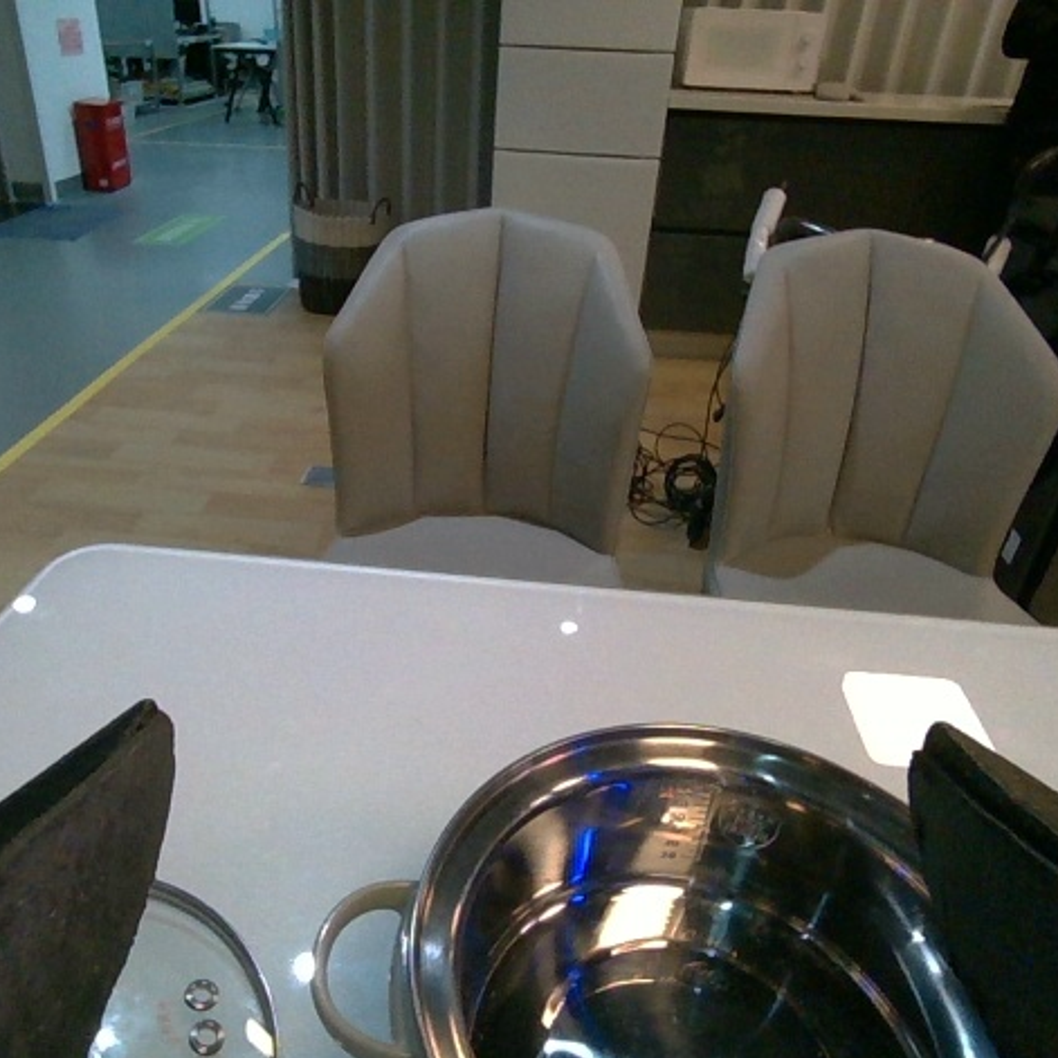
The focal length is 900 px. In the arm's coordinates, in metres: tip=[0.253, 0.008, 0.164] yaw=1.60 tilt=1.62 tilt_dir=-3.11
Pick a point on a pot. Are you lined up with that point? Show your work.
Pot: at (654, 899)
Where the gripper would land if lowered vertically: below the picture
Gap right in the picture ≈ 0.091 m
Gap up in the picture ≈ 0.212 m
Picture right, in the arm's axes = (cos(yaw), sin(yaw)) = (cos(1.60), sin(1.60)) = (-0.029, 1.000)
Picture up, in the arm's axes = (-sin(yaw), cos(yaw)) = (-1.000, -0.029)
Move = gap right · picture right + gap up · picture up = 0.091 · (-0.029, 1.000) + 0.212 · (-1.000, -0.029) = (-0.215, 0.085) m
Target = tip + move = (0.253, 0.008) + (-0.215, 0.085) = (0.038, 0.093) m
Length of the move = √((-0.215)² + 0.085²) = 0.231 m
Lined up (within 0.02 m)? 0.231 ≥ 0.02, so no
